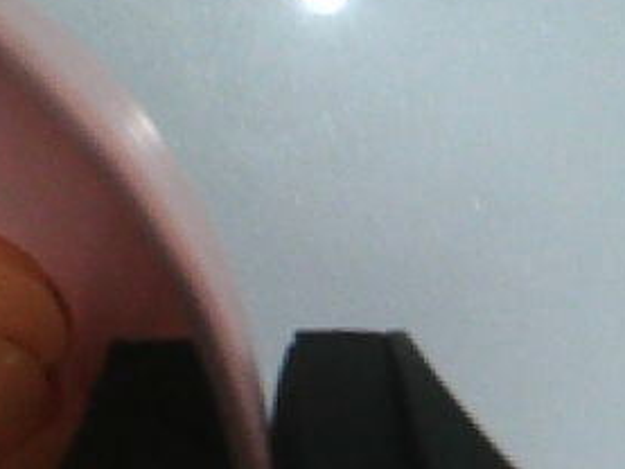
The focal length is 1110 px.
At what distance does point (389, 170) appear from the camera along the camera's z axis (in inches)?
11.96

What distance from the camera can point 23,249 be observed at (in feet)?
0.514

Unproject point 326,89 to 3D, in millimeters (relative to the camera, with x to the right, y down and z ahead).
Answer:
(4, -41, 310)

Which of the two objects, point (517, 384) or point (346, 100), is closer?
point (517, 384)

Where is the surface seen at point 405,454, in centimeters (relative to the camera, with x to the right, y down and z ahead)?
(0.7, 1.8, 9.3)

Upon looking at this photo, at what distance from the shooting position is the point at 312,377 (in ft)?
0.343

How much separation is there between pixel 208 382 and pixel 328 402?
0.011m

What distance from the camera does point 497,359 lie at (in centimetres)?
29.0

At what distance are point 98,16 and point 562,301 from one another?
5.91 inches

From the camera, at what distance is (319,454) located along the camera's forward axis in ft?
0.307

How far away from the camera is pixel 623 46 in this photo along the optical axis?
1.043ft

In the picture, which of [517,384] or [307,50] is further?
[307,50]

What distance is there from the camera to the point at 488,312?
293 millimetres

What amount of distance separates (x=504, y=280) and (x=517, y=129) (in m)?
0.043

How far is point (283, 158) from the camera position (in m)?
0.304

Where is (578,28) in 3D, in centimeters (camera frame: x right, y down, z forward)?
(7.6, -5.9, 31.9)

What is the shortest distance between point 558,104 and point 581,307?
5.7 centimetres

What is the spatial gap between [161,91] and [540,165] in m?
0.106

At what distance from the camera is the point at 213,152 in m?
0.303

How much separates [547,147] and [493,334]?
0.179ft
